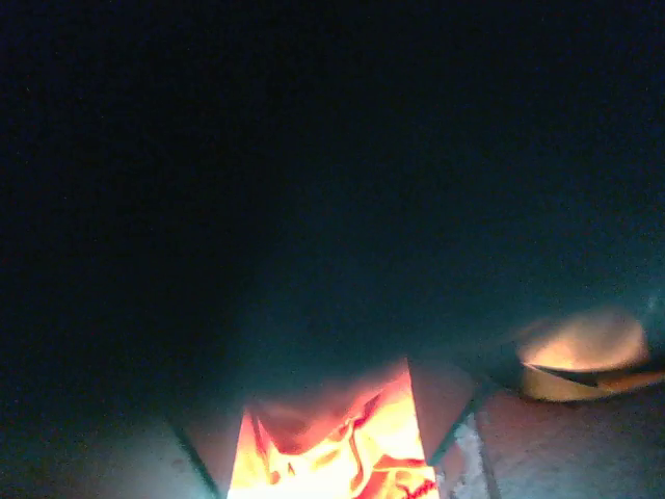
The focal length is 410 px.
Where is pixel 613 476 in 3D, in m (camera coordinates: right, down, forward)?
(0.023, 0.019, 0.033)

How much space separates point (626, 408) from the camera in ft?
0.107

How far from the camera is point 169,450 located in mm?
57

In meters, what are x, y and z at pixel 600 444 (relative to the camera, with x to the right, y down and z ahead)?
(0.023, 0.017, 0.035)

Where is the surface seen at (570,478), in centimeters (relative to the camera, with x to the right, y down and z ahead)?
(2.3, 2.2, 3.9)

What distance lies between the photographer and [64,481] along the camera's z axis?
0.125 ft

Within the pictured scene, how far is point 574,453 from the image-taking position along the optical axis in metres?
0.038

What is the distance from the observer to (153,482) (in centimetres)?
5.6

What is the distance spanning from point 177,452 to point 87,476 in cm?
1.8

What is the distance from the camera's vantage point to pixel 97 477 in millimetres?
43

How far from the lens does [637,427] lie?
0.104ft

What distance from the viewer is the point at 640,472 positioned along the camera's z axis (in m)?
0.031

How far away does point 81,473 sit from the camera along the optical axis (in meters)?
0.041
